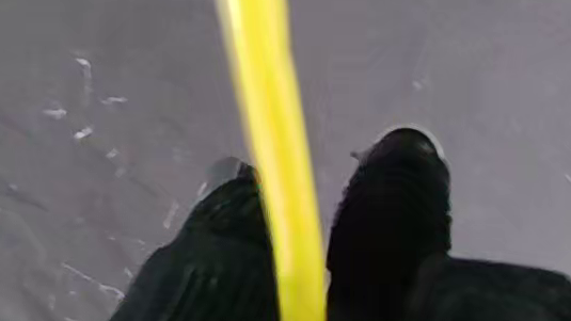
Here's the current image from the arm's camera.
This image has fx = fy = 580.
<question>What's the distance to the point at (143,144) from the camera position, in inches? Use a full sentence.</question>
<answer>Seen from the camera, the point at (143,144) lies at a depth of 21 inches.</answer>
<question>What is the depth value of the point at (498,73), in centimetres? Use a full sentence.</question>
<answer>The range from the camera to the point at (498,73) is 47 centimetres.</answer>
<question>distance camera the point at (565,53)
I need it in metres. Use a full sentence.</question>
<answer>The point at (565,53) sits 0.46 metres from the camera.</answer>
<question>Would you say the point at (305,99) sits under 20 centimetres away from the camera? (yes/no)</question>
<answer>no</answer>
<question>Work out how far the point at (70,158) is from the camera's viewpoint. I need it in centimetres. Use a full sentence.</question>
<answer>Looking through the camera, the point at (70,158) is about 55 centimetres away.</answer>
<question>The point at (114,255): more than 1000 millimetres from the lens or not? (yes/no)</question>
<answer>no</answer>
